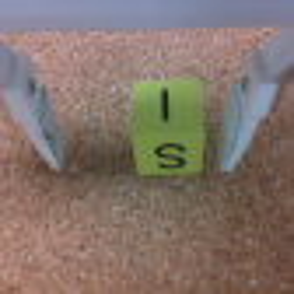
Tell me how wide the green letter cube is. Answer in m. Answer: Probably around 0.03 meters.
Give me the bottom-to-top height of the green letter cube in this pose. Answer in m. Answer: I'd say 0.04 meters.
